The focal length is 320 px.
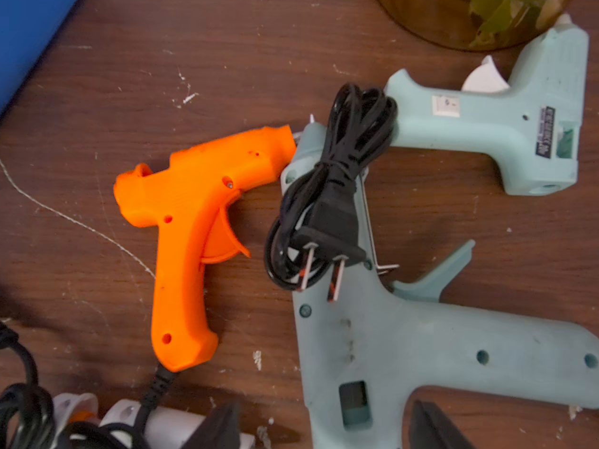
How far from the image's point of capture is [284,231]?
0.402ft

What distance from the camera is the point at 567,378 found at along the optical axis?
136mm

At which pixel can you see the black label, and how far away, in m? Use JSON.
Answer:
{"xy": [546, 131], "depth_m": 0.171}

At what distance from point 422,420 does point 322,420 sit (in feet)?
0.201

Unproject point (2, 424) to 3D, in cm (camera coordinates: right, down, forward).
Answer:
(-13.4, 8.5, 14.6)

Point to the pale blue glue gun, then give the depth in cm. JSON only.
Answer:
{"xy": [497, 123], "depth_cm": 17.1}

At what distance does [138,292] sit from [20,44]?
16.8 centimetres

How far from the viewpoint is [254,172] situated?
182mm

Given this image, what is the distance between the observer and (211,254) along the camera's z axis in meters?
0.177

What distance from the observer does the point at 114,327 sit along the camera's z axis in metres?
0.184

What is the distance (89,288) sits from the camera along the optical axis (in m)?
0.191

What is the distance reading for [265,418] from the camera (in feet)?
0.543

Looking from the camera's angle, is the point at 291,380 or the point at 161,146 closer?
the point at 291,380

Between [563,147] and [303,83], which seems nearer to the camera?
[563,147]

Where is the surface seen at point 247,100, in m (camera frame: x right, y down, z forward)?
(-0.034, -0.077, 0.219)

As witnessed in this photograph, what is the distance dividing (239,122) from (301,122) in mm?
41

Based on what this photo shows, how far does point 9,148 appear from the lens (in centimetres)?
22.1

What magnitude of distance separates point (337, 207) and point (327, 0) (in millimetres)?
183

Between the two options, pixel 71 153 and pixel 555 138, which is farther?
pixel 71 153
